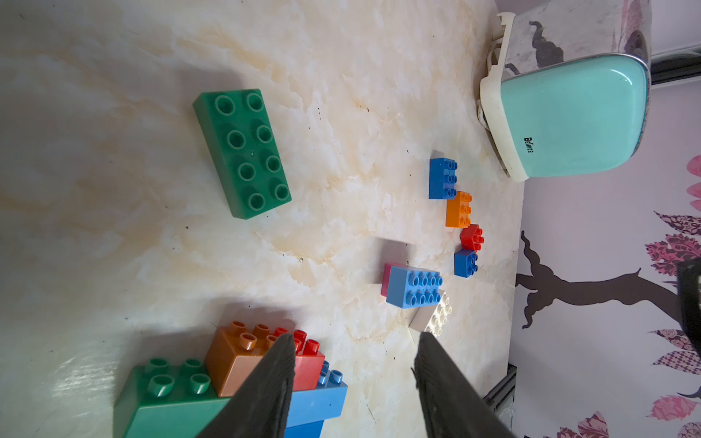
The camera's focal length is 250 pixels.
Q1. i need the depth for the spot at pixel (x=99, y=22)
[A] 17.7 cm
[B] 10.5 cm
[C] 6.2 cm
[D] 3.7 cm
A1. [B]

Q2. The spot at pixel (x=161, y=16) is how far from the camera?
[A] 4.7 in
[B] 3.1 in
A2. [A]

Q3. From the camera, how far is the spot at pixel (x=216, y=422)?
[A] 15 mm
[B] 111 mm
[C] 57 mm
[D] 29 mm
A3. [C]

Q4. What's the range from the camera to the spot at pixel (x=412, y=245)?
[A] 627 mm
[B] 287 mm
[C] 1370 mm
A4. [B]

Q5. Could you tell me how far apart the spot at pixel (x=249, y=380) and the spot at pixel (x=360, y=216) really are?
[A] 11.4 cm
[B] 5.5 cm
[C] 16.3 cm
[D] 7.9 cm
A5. [C]

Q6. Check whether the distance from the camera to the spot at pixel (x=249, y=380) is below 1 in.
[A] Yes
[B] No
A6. [B]

